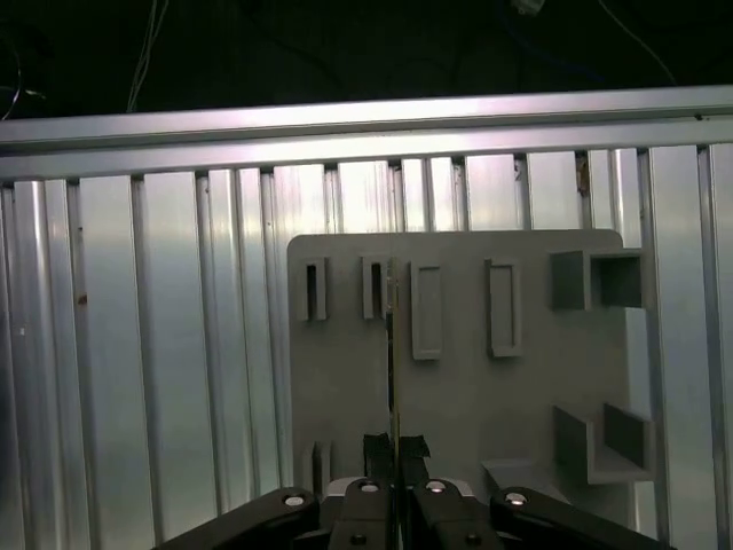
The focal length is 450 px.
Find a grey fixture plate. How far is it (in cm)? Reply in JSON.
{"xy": [470, 401], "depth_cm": 27.6}
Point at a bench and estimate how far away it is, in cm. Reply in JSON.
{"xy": [173, 343], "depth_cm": 28.0}
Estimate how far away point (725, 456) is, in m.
0.290
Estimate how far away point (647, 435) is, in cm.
24.4
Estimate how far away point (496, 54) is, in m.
1.137
